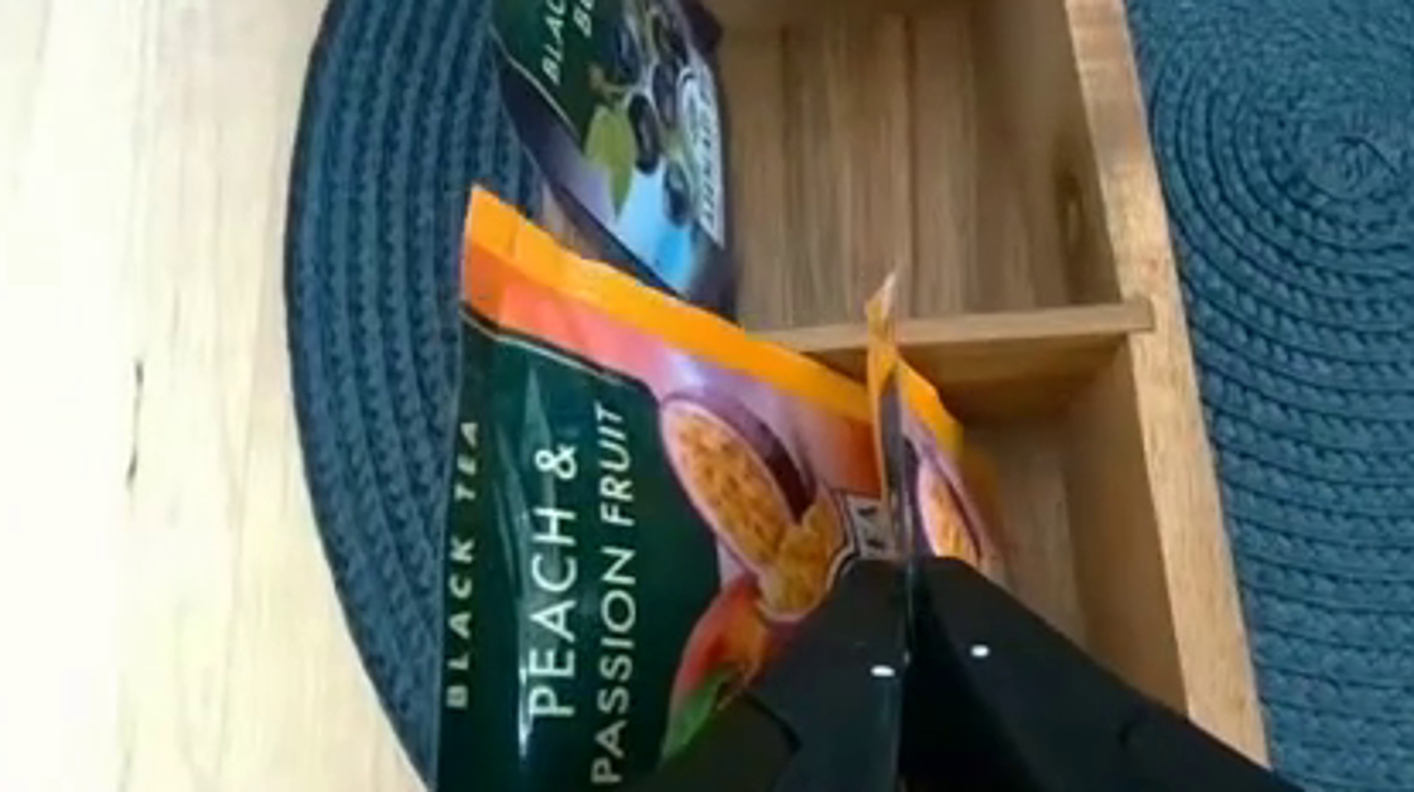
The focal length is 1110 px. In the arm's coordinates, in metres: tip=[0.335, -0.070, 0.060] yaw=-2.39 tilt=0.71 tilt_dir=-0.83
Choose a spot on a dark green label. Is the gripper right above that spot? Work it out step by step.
Dark green label: pixel (578, 541)
Where the gripper would land: (845, 690)
Offset right in the picture ≈ -0.029 m
Offset up in the picture ≈ 0.004 m
Picture right, in the arm's axes = (cos(yaw), sin(yaw)) = (cos(-2.39), sin(-2.39)) = (-0.731, -0.683)
Picture up, in the arm's axes = (-sin(yaw), cos(yaw)) = (0.683, -0.731)
Move = offset right · picture right + offset up · picture up = -0.029 · (-0.731, -0.683) + 0.004 · (0.683, -0.731) = (0.024, 0.017) m
New position = tip + move = (0.335, -0.070) + (0.024, 0.017) = (0.359, -0.053) m
Distance to move = √(0.024² + 0.017²) = 0.029 m
Lined up (within 0.02 m)? 0.029 ≥ 0.02, so no
